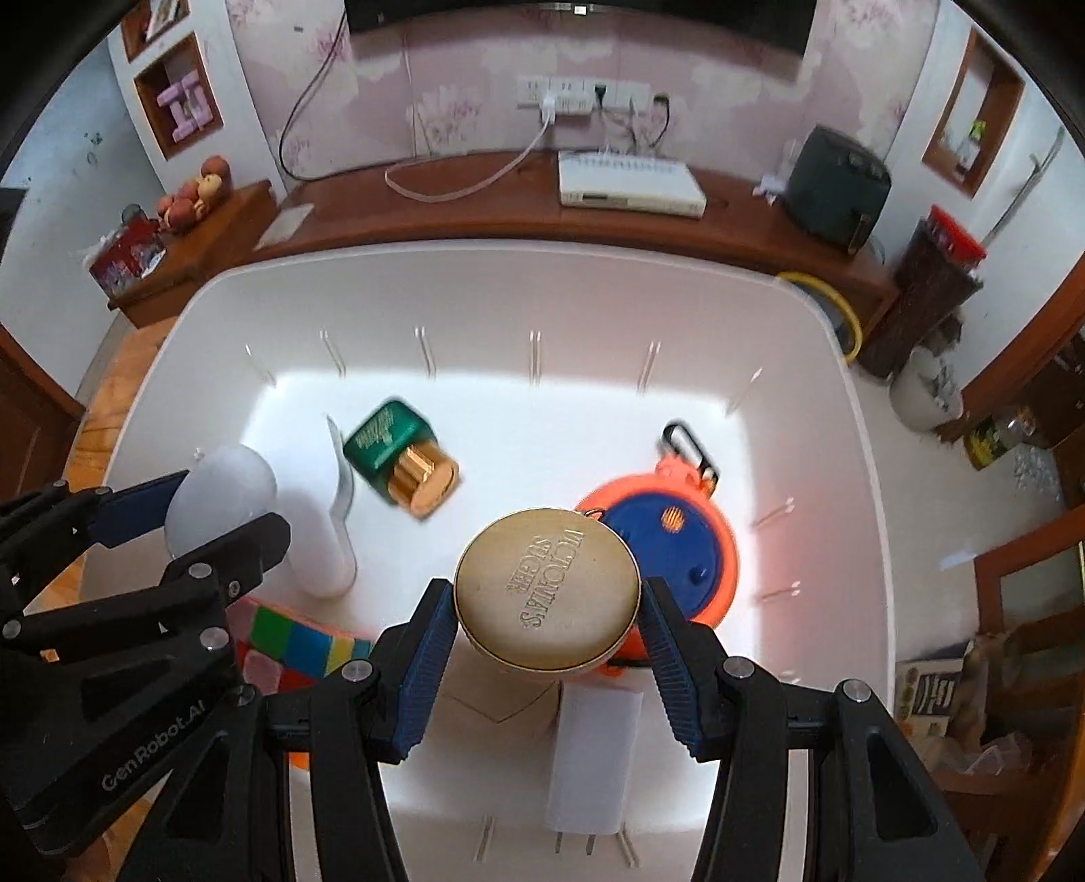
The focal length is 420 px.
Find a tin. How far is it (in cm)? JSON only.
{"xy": [546, 598], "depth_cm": 10.8}
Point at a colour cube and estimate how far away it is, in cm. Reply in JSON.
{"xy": [299, 645], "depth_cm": 11.6}
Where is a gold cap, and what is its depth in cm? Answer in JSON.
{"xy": [425, 481], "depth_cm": 16.8}
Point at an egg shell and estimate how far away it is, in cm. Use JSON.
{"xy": [221, 489], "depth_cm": 10.4}
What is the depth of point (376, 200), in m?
0.78
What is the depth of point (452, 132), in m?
0.81
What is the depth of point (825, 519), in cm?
13.7
